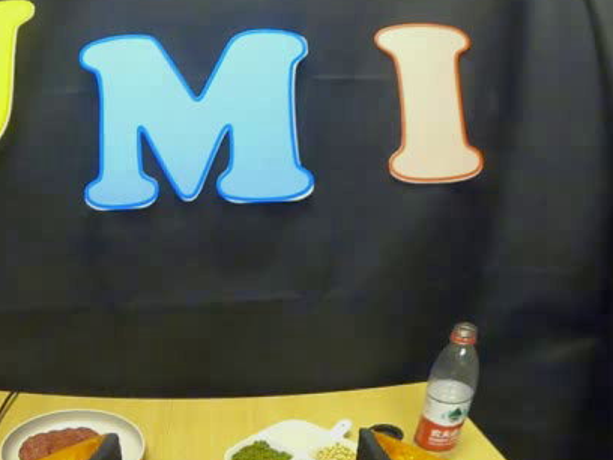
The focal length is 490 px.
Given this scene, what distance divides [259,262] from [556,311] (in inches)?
21.46

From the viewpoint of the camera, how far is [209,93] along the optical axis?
2.200 ft

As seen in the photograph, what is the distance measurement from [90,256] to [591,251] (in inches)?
33.76

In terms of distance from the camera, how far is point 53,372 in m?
0.700

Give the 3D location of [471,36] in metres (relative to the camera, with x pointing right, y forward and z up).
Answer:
(0.285, 0.718, 0.363)

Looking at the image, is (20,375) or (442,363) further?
(20,375)

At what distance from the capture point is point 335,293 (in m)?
0.758

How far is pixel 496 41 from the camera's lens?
72.4 cm

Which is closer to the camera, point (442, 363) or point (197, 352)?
point (442, 363)

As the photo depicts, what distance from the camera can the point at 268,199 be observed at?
0.713 m

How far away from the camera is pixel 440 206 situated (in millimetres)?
759

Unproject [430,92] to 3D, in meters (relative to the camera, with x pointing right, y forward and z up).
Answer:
(0.201, 0.722, 0.245)

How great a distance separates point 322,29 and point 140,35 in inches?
10.84

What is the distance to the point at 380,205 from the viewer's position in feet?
2.442

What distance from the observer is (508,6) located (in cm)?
71.4

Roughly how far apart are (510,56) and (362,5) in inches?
10.60

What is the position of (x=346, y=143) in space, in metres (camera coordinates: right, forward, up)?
(0.062, 0.719, 0.148)

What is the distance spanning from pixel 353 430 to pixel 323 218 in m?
0.364

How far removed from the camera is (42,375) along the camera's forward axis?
27.46 inches

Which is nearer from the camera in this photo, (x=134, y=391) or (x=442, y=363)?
(x=442, y=363)

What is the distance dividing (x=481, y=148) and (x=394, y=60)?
212mm
